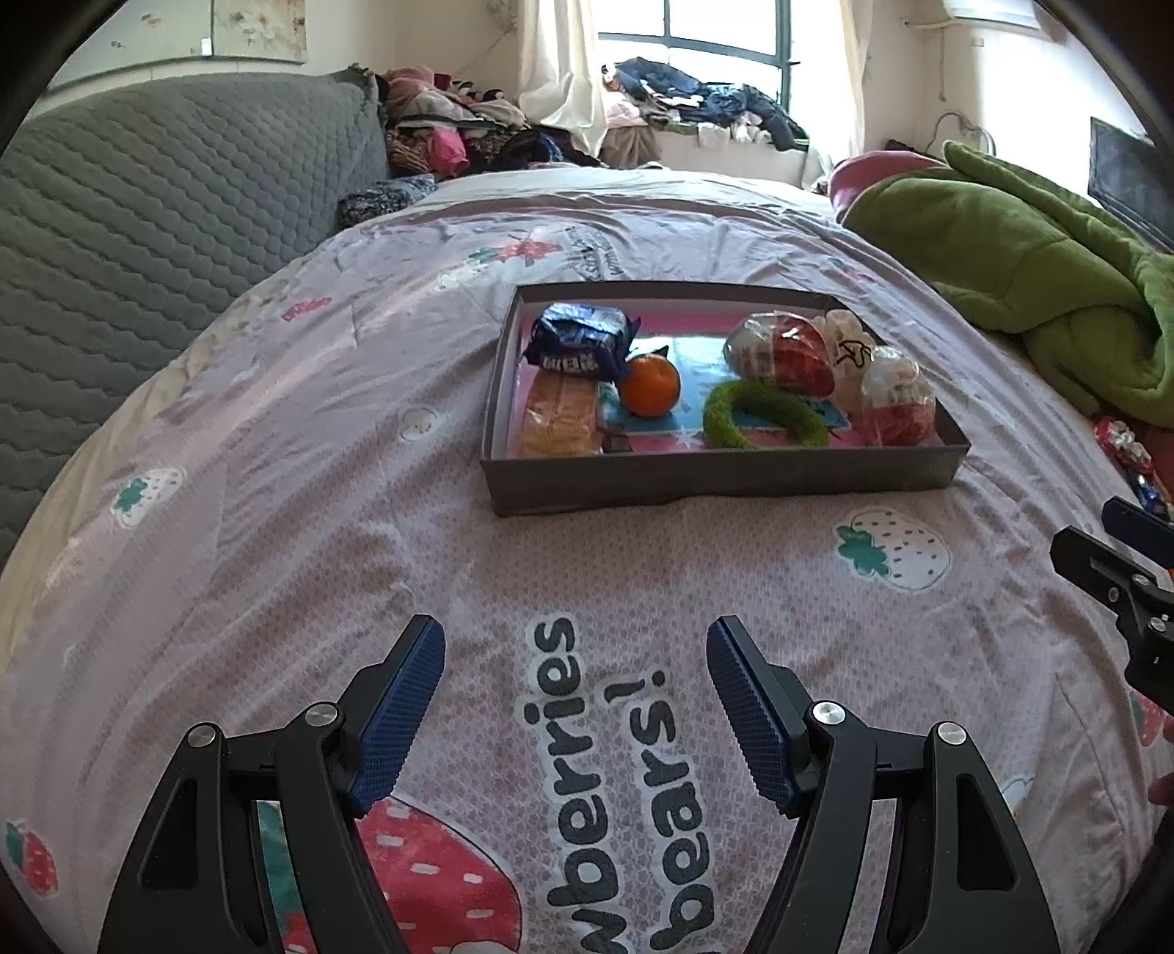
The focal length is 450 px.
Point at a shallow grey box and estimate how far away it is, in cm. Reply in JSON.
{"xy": [720, 478], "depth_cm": 21.7}
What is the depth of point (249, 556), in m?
0.194
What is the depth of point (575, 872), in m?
0.109
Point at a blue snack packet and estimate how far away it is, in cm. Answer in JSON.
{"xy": [580, 338], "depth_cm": 23.7}
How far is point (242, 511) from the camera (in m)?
0.218
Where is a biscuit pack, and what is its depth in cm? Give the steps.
Position in the image: (558, 415)
Endpoints: (523, 413), (596, 413)
Size in pixels = 596 - 523 = 73 px
Real size ≈ 3.8 cm
Distance from the camera = focal length · real size / size in pixels = 450 · 3.8 / 73 = 23.4 cm
